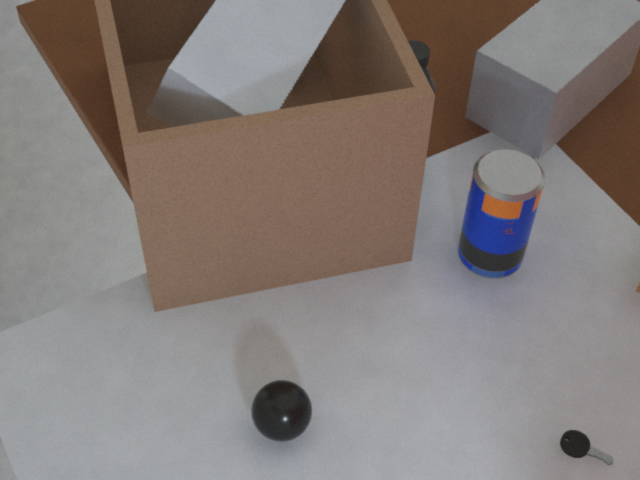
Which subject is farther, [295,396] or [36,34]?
[36,34]

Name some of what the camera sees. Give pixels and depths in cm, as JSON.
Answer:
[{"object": "box", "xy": [552, 69], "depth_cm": 102.7}, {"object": "can", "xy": [500, 213], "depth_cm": 89.1}]

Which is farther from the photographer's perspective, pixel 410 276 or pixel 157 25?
pixel 157 25

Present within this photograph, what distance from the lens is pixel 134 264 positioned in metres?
1.93

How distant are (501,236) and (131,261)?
115.6 cm

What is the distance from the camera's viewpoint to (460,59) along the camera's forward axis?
3.900ft

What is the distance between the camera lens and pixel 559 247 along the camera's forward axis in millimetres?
996

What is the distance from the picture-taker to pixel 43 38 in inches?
47.28

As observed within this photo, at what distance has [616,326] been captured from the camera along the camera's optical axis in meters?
0.93

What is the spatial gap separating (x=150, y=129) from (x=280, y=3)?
11.15 inches

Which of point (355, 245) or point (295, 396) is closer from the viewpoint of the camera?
point (295, 396)

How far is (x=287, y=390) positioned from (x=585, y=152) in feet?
1.56

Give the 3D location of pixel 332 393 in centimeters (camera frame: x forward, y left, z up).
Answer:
(88.0, -1.1, -13.9)

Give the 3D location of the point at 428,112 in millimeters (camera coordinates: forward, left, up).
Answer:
(827, -92, 108)

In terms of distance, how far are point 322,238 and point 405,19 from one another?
43.8 cm

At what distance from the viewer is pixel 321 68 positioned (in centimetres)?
116.1

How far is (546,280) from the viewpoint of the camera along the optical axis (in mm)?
968

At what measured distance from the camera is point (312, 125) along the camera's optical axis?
803 mm
